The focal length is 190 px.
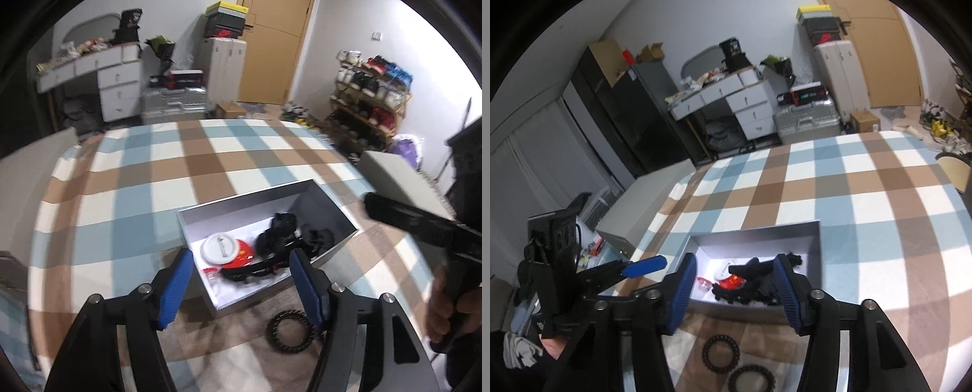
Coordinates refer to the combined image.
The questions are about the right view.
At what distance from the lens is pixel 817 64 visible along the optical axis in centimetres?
125.0

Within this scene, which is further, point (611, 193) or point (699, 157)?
point (699, 157)

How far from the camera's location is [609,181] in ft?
9.100

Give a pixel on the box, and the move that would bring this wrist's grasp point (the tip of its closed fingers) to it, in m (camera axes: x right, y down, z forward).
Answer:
[755, 234], offset (0.023, -0.006, 0.094)

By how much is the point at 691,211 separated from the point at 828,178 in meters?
0.319

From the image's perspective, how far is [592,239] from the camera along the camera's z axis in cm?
94.0

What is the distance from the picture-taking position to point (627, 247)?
47.5cm

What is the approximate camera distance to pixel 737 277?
24.1 cm

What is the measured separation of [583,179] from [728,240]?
351.3 cm

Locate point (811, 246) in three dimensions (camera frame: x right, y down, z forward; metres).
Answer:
(0.093, 0.045, 0.214)

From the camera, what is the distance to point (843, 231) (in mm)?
226

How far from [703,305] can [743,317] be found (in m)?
0.048

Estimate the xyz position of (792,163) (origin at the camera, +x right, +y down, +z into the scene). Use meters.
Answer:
(0.130, -0.105, 0.405)

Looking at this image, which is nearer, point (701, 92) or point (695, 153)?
point (701, 92)

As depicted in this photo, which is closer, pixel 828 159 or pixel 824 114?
pixel 828 159

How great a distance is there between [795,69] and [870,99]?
0.842 metres

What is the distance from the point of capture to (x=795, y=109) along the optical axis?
3.574 ft

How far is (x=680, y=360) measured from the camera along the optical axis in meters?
0.180
